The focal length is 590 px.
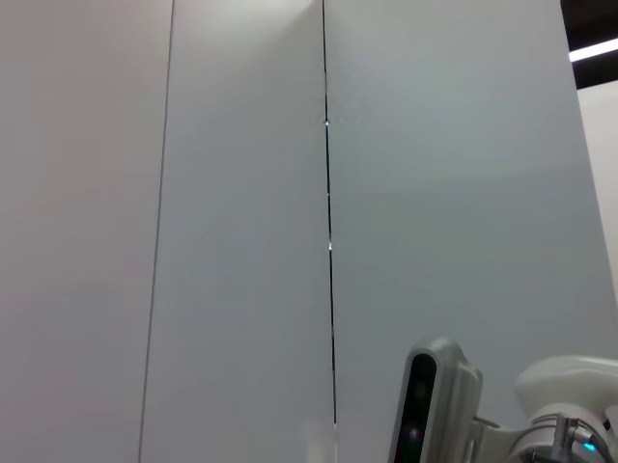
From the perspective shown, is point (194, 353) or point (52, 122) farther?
point (194, 353)

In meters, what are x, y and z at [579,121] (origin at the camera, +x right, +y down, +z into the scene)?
(0.401, -0.164, 0.860)

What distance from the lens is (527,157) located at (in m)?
0.881

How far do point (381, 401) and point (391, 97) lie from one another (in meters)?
0.509

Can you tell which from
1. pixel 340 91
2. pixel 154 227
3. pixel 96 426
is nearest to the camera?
pixel 96 426

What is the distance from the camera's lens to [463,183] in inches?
36.16

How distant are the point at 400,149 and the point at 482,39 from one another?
218 millimetres

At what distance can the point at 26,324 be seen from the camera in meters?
0.461

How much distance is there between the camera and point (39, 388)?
0.463 m

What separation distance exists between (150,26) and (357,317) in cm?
53.6

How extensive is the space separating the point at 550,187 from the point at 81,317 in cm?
66.3

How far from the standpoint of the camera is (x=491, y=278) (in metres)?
0.863

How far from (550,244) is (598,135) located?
5.441 feet

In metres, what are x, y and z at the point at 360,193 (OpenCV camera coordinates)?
(0.099, -0.070, 1.005)

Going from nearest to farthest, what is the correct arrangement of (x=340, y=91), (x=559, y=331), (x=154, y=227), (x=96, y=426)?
(x=96, y=426) → (x=154, y=227) → (x=559, y=331) → (x=340, y=91)

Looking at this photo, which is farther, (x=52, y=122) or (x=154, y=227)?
(x=154, y=227)

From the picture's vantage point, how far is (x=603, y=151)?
2222mm

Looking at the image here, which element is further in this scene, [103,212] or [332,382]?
[332,382]

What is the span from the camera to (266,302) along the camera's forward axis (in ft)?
2.577

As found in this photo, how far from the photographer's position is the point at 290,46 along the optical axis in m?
0.966

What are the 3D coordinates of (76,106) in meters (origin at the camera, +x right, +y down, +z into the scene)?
(-0.203, -0.115, 0.535)

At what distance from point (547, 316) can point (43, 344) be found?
643mm

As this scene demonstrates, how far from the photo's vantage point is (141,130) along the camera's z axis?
609 mm
